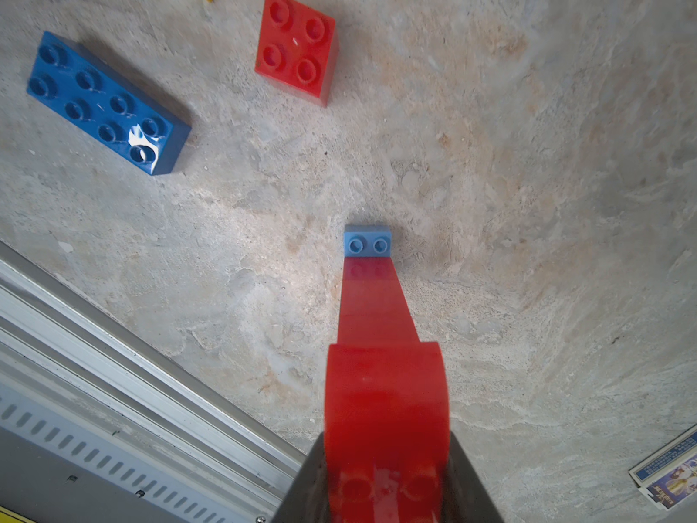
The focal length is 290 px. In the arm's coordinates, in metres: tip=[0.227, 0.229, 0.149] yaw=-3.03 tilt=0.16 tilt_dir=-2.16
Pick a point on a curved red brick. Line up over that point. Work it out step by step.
Curved red brick: pixel (386, 394)
Where the gripper would land: (369, 281)
Offset right in the image: about -0.002 m
Offset up in the image: about 0.028 m, ignoring height (the point only appears below the landing spot because of the viewpoint)
Image right, in the arm's axes = (cos(yaw), sin(yaw)) = (cos(-3.03), sin(-3.03)) = (-0.994, -0.111)
Image up, in the arm's axes = (-sin(yaw), cos(yaw)) = (0.111, -0.994)
Move = offset right * image right + offset up * image up = -0.002 * (-0.994, -0.111) + 0.028 * (0.111, -0.994) = (0.005, -0.028) m
Goal = tip + move = (0.227, 0.229) + (0.005, -0.028) = (0.232, 0.201) m
Length of the move = sqrt(0.005^2 + (-0.028)^2) = 0.028 m
Lined up before moving (within 0.02 m)? 0.028 >= 0.02, so no
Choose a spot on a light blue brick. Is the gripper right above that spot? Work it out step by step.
Light blue brick: pixel (367, 243)
Where the gripper would land: (369, 281)
Offset right in the image: about -0.001 m
Offset up in the image: about 0.033 m
Image right, in the arm's axes = (cos(yaw), sin(yaw)) = (cos(-3.03), sin(-3.03)) = (-0.994, -0.111)
Image up, in the arm's axes = (-sin(yaw), cos(yaw)) = (0.111, -0.994)
Move = offset right * image right + offset up * image up = -0.001 * (-0.994, -0.111) + 0.033 * (0.111, -0.994) = (0.005, -0.033) m
Goal = tip + move = (0.227, 0.229) + (0.005, -0.033) = (0.232, 0.196) m
Length of the move = sqrt(0.005^2 + (-0.033)^2) = 0.033 m
Lined up (within 0.02 m)? 0.033 >= 0.02, so no
